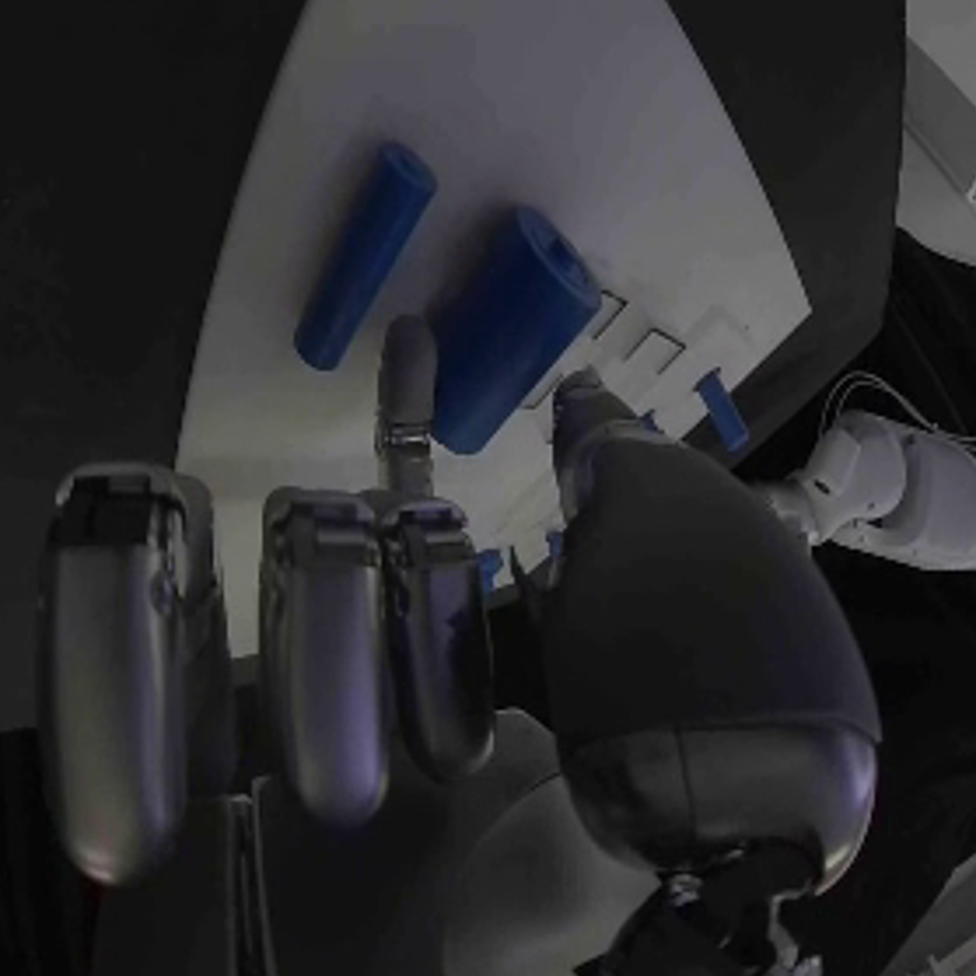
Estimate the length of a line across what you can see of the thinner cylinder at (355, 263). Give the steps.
Actual size ≈ 4.7 cm
Endpoints: (305, 359), (414, 155)
Size in pixels = √((414 - 305)² + (359 - 155)²) = 231 px
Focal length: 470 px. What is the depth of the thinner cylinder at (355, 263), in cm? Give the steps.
Distance from the camera = focal length · actual size / size in pixels = 470 · 4.7 / 231 = 9.6 cm
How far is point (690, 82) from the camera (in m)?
0.117
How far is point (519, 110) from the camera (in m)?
0.103
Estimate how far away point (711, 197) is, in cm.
16.0
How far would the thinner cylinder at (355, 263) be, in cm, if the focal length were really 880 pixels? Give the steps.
Distance from the camera = focal length · actual size / size in pixels = 880 · 4.7 / 231 = 17.9 cm
